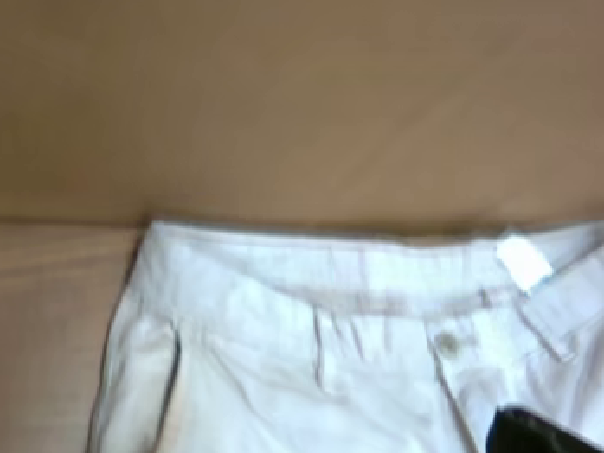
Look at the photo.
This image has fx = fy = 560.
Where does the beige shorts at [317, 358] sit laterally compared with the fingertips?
Estimate: 0.063 m right.
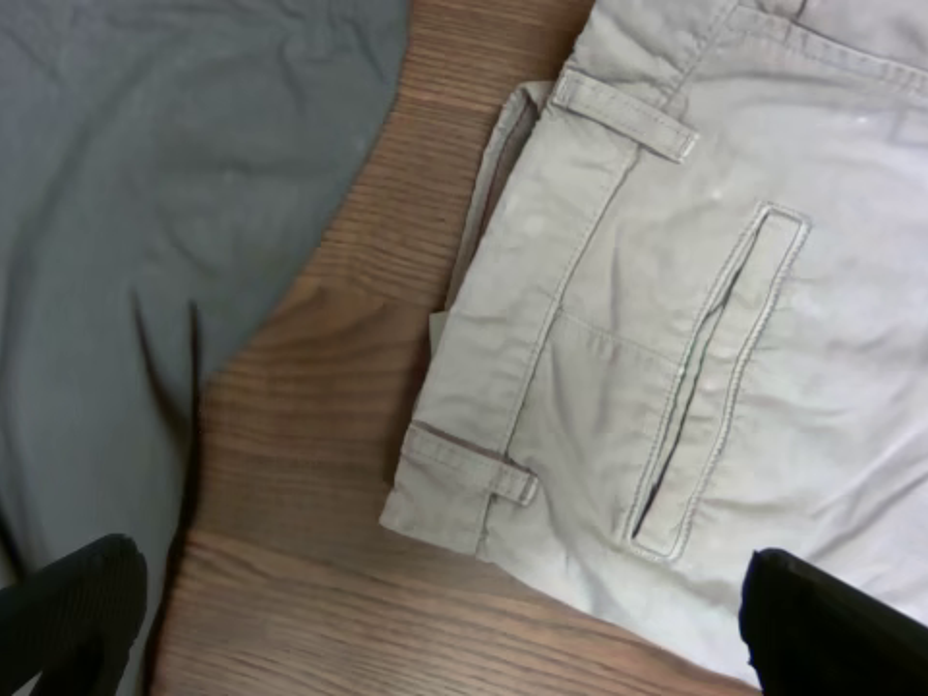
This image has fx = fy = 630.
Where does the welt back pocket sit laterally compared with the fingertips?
Estimate: 0.105 m right.
